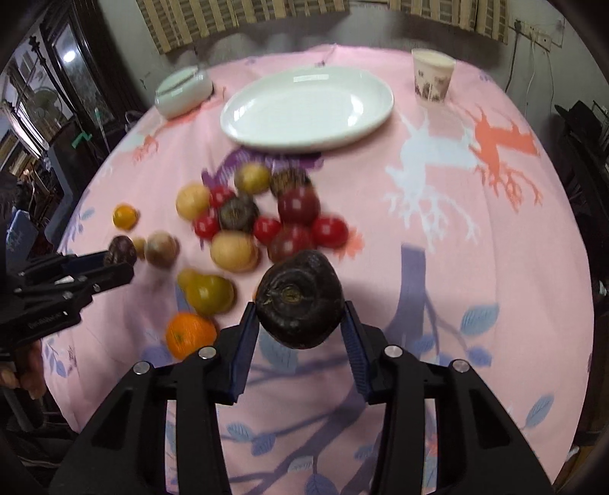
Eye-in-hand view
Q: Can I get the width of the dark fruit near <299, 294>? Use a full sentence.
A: The true width of the dark fruit near <299, 294> is 4.3 centimetres.
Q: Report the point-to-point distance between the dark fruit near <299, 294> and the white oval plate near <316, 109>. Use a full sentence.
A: Between the dark fruit near <299, 294> and the white oval plate near <316, 109>, the distance is 30.7 centimetres.
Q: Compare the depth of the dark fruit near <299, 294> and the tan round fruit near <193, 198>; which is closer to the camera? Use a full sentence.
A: Of the dark fruit near <299, 294> and the tan round fruit near <193, 198>, the lower depth value goes to the dark fruit.
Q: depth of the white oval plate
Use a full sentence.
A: The white oval plate is at a depth of 30.7 centimetres.
